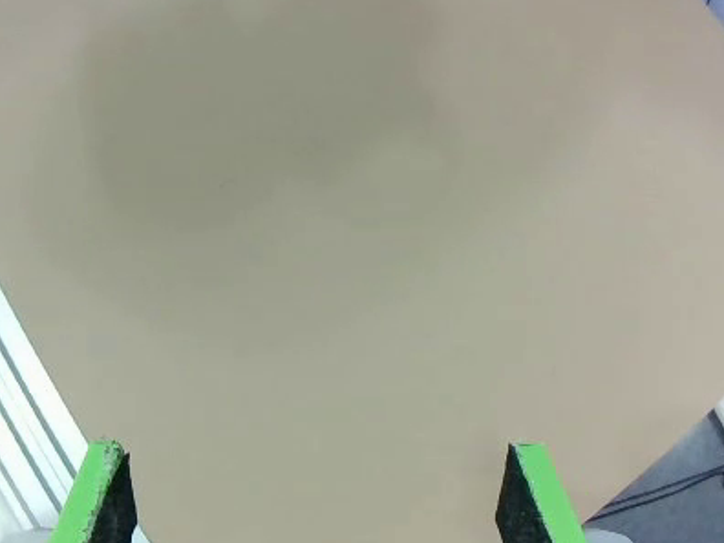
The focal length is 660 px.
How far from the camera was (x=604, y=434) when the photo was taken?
420 millimetres

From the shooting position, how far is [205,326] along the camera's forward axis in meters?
0.418

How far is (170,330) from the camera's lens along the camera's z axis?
1.365 feet

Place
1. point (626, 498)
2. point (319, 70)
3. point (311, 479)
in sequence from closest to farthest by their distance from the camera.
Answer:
point (311, 479)
point (319, 70)
point (626, 498)

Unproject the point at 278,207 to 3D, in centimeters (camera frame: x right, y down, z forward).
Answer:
(-5.5, -4.3, 43.6)

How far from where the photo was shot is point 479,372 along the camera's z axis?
423 millimetres

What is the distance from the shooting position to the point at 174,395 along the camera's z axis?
40.8 cm

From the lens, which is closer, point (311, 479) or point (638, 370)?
point (311, 479)

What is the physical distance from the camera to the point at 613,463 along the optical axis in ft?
1.365

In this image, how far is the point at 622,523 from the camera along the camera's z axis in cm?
126.3

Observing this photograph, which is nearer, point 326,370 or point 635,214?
point 326,370

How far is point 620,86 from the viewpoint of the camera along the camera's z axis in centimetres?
47.2

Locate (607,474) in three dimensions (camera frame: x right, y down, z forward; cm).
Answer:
(16.9, 13.5, 41.5)

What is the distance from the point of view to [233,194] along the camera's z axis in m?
0.436

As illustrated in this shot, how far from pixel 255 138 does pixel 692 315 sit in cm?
33.6

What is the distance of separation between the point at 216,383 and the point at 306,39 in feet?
0.827

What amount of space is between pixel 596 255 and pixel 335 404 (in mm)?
207

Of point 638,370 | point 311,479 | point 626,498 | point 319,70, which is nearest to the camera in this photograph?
point 311,479

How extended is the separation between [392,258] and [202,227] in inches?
5.02

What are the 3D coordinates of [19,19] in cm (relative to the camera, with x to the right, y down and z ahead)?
(-27.1, -20.7, 45.6)

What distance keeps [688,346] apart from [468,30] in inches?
11.05

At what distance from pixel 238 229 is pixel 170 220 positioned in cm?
4.7

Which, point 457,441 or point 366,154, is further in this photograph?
point 366,154
